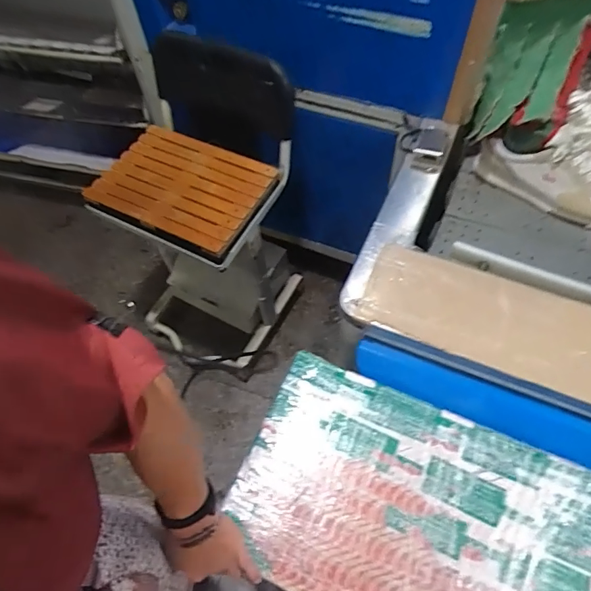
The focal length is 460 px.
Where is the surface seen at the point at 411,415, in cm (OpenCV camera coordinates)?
(18.2, 18.9, 72.2)

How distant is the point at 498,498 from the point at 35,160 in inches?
71.30

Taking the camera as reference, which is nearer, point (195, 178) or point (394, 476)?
point (394, 476)

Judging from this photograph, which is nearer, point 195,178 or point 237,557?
point 237,557

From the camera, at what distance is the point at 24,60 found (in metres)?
1.631

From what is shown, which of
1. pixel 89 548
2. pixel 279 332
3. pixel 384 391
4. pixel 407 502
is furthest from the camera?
pixel 279 332

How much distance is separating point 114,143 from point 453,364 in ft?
4.567

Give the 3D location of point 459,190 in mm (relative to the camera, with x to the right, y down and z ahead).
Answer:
(341, -218, 954)

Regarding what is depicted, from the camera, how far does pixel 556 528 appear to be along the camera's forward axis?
0.638 m

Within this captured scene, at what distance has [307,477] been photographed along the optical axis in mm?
681

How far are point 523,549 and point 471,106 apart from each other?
80.1 cm

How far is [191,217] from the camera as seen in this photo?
102.8 cm

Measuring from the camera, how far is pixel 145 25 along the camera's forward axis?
102.1 centimetres

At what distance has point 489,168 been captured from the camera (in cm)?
94.1

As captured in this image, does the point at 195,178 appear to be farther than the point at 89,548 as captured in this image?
Yes

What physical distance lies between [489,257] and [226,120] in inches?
29.43

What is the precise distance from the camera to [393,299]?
0.763 m

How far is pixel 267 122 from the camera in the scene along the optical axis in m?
1.151

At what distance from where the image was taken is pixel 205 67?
104.6 centimetres

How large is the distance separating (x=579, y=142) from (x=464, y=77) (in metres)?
0.244

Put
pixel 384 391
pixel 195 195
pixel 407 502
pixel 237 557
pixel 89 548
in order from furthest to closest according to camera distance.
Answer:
pixel 195 195 > pixel 384 391 > pixel 407 502 > pixel 237 557 > pixel 89 548

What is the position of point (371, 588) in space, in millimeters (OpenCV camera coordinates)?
(101, 387, 608)

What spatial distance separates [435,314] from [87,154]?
1461 millimetres
